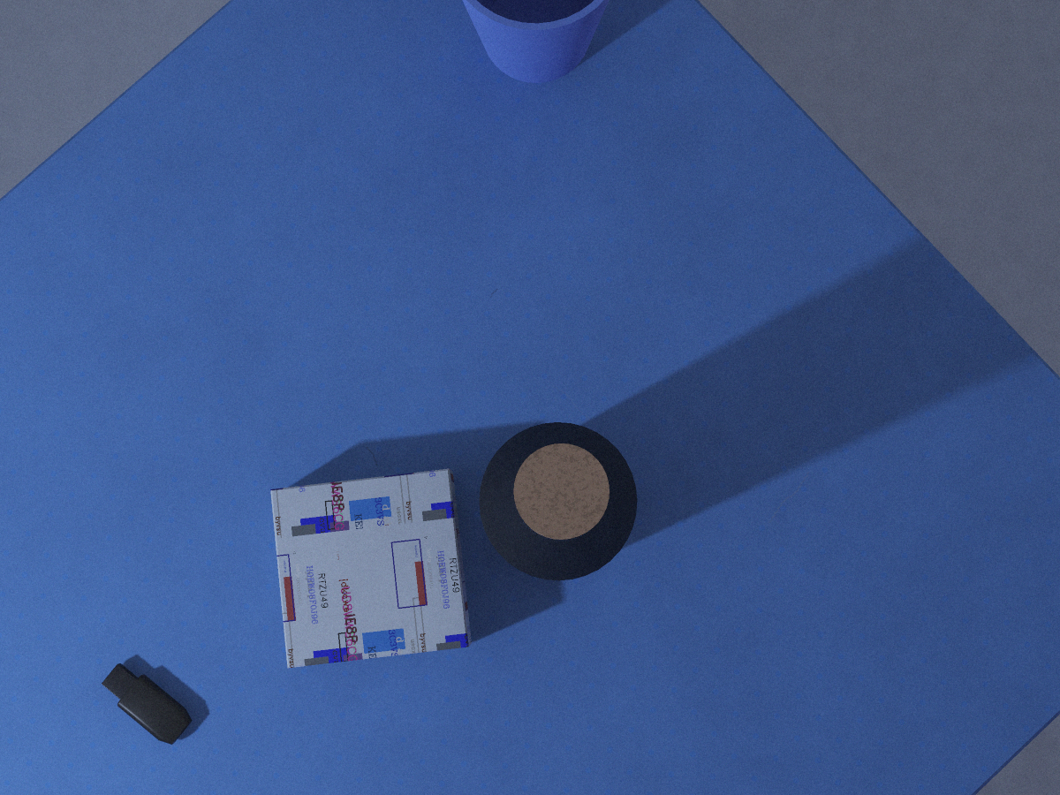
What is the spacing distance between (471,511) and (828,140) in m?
0.252

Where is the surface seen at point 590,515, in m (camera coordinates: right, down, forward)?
(0.019, 0.037, 0.435)

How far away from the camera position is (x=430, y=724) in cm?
65.5

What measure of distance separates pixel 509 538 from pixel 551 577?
0.087 ft

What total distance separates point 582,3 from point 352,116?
12.6 centimetres

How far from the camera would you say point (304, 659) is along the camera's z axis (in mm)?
632

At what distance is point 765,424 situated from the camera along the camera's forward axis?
669mm

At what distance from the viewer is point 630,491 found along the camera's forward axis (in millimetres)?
520

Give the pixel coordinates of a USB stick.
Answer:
[147,704]

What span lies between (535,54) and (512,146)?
0.065 metres

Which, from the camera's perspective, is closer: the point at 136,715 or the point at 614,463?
the point at 614,463

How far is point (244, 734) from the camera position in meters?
0.656

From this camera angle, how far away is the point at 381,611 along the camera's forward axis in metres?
0.634

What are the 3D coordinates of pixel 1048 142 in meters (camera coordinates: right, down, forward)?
(0.581, -0.285, 1.559)

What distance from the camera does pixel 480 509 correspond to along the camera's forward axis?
20.74 inches

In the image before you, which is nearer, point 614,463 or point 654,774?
point 614,463

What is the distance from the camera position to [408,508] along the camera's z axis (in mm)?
639
